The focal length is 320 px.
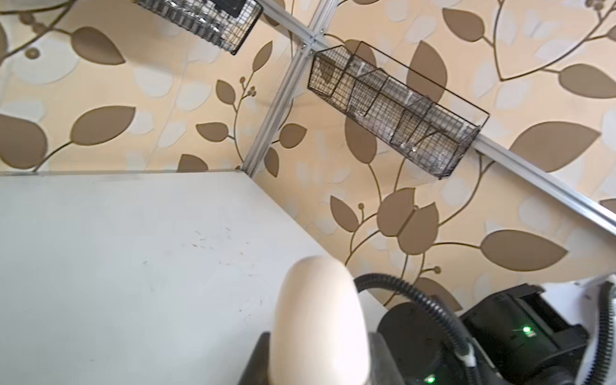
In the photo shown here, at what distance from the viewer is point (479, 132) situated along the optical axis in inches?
25.52

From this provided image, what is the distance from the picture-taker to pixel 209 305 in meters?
0.502

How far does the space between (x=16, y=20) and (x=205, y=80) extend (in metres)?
0.322

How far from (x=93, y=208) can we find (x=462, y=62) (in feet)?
2.550

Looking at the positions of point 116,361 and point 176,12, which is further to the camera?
point 176,12

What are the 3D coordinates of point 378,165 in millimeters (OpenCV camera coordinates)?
(183, -67, 802)

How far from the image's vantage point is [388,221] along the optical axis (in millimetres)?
797

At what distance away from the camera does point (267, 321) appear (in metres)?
0.531

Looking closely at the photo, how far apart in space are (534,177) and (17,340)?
0.806 metres

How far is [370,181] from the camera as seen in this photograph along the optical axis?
2.685 ft

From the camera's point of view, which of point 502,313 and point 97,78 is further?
point 97,78

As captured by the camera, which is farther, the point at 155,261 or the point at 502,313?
the point at 155,261

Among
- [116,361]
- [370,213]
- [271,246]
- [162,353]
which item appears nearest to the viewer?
[116,361]

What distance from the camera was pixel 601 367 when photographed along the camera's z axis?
0.832 feet

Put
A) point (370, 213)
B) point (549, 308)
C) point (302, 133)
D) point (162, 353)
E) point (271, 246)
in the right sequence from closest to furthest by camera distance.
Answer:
point (549, 308), point (162, 353), point (271, 246), point (370, 213), point (302, 133)

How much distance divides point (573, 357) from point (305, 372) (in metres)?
0.305

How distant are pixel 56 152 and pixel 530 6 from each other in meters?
0.945

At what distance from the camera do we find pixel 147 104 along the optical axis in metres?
0.639

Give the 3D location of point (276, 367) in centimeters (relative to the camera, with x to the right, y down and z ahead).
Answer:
(-0.6, 3.5, 7.0)

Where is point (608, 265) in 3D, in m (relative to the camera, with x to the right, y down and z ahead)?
(0.565, 0.128, 0.575)

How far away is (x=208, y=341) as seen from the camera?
0.451 meters

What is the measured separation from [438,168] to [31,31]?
2.203 feet

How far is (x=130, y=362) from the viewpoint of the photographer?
1.257ft
